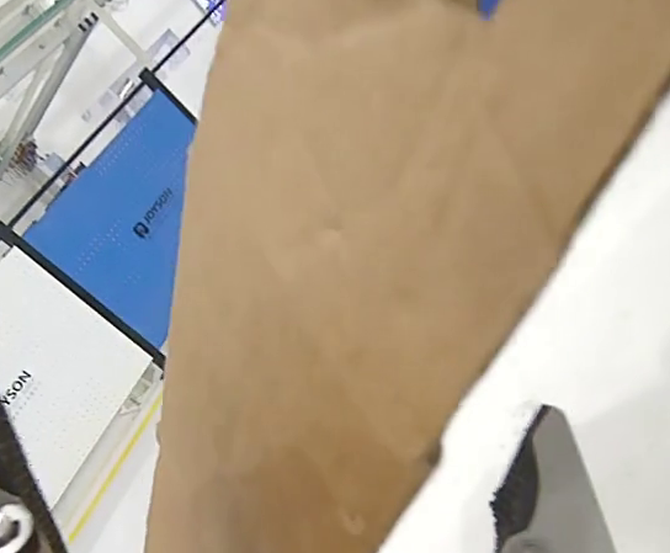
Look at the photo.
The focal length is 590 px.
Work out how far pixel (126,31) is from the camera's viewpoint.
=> 6.17 meters
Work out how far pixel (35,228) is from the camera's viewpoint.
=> 2.89 meters
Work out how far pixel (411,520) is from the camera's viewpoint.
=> 0.33 meters
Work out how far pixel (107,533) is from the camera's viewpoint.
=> 2.17 meters
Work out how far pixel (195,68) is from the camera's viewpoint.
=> 3.91 meters
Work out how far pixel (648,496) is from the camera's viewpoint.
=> 0.25 meters
